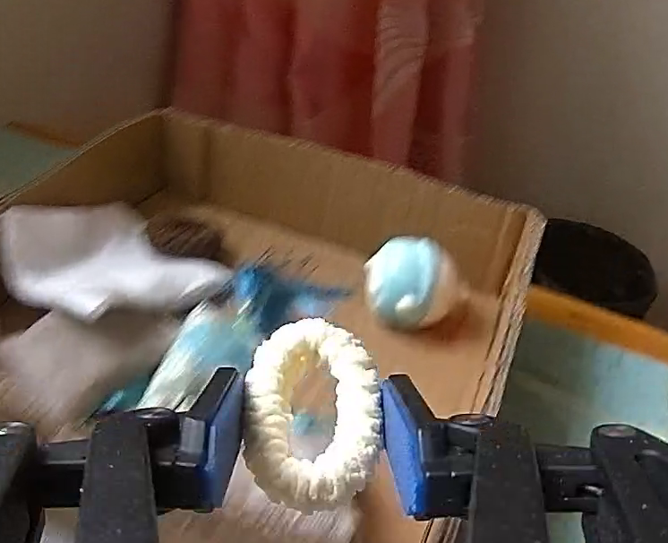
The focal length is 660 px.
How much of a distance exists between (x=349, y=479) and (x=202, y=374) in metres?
0.170

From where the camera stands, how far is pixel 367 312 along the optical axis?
1.245 feet

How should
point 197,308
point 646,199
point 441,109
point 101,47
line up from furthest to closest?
point 646,199 > point 441,109 > point 101,47 > point 197,308

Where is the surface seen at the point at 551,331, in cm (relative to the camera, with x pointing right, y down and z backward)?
(13.7, 3.8, -40.5)

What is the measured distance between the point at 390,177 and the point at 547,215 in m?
0.859

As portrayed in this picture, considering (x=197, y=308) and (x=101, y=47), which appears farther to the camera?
(x=101, y=47)

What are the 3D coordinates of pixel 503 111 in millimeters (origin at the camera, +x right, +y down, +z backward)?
(294, -273, -1104)

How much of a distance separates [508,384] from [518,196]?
2.859ft

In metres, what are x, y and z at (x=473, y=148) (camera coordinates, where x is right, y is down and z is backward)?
(0.248, -0.216, -1.156)

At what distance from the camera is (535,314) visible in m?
0.417

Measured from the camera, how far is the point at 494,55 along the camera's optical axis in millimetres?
1061

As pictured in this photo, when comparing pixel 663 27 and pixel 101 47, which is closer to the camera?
pixel 101 47

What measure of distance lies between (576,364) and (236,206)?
240mm

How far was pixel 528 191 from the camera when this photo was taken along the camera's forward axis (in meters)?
1.162

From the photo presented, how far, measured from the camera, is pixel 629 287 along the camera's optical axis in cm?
106.6

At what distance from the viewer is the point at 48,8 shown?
1.836ft

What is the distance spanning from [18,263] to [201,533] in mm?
190

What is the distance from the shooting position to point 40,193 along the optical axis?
34.0 cm

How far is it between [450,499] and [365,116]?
0.726 m

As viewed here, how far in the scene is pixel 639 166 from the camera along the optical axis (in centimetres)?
106.9

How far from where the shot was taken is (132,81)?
74.2cm

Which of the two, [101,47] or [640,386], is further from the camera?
[101,47]

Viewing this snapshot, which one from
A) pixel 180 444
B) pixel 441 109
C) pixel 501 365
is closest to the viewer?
pixel 180 444
